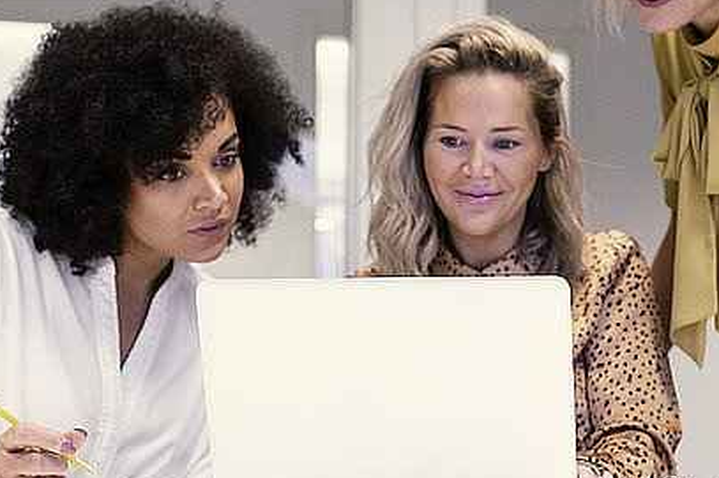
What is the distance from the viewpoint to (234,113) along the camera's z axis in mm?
2037

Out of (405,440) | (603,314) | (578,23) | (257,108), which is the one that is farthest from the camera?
(578,23)

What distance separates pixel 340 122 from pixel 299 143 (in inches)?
7.5

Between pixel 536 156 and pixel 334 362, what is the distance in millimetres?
910

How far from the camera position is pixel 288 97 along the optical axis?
90.3 inches

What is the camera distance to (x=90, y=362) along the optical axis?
1.78 metres

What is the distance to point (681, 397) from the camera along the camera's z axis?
8.03ft

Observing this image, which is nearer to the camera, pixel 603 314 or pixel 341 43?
pixel 603 314

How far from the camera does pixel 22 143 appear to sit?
1942mm

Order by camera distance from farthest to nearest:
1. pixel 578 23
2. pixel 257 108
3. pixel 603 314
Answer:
pixel 578 23
pixel 257 108
pixel 603 314

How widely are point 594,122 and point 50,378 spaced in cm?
129

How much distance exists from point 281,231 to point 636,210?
763mm

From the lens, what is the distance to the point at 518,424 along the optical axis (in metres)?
0.95

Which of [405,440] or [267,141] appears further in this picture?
[267,141]

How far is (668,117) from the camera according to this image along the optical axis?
1.77m

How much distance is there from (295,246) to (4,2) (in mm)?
771

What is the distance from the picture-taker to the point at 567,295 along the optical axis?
0.95 metres

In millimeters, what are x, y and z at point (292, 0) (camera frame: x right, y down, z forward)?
(-142, -505, 2421)

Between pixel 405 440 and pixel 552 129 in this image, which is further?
pixel 552 129

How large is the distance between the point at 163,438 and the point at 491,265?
22.7 inches

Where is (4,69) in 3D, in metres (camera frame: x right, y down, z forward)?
(-0.71, -0.34, 2.32)

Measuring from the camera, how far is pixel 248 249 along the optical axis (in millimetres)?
2336

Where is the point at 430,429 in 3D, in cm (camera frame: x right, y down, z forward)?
(6, 16, 97)
